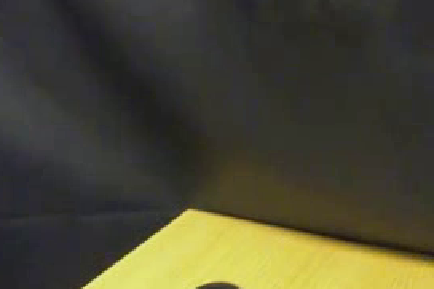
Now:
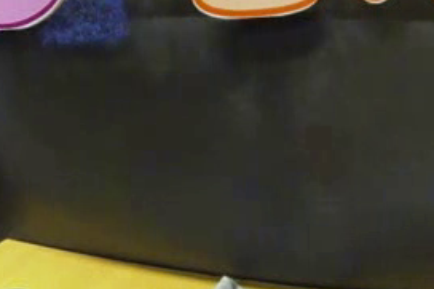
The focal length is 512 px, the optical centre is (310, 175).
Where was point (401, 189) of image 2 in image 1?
out of view
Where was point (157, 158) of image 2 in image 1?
out of view
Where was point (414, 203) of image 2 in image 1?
out of view
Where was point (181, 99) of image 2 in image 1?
out of view
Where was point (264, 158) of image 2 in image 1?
out of view
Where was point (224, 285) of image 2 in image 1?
out of view
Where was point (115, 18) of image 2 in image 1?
out of view
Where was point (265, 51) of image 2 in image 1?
out of view
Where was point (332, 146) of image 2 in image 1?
out of view
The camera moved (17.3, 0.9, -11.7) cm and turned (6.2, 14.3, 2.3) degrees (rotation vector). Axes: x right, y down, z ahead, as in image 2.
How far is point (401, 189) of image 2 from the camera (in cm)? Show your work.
In image 1: out of view, so can't triangulate
Estimated depth: about 50.8 cm
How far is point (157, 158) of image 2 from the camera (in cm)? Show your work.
In image 1: out of view, so can't triangulate
Estimated depth: about 54.6 cm
